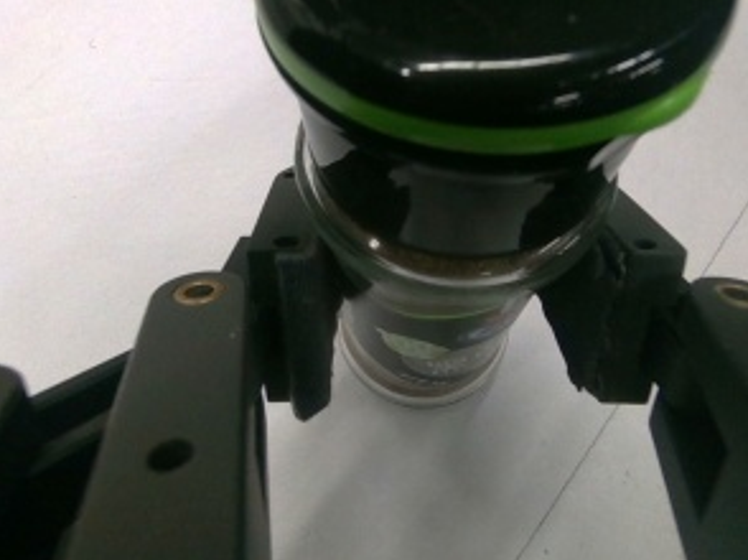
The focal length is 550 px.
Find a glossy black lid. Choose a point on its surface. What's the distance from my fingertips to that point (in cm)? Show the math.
Where the fingertips would meet: at (426, 236), depth ≈ 10.8 cm
Glossy black lid: at (449, 47), depth ≈ 3.6 cm
Forward = object depth - fingertip depth = 3.6 - 10.8 = -7.2 cm
Right of the fingertips ≈ -0.2 cm
Down from the fingertips ≈ -0.9 cm
Straight-line distance = √(forward² + right² + down²) = √((-7.2)² + (-0.2)² + (-0.9)²) = 7.3 cm
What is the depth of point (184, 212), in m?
0.155
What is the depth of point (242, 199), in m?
0.158
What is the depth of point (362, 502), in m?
0.125
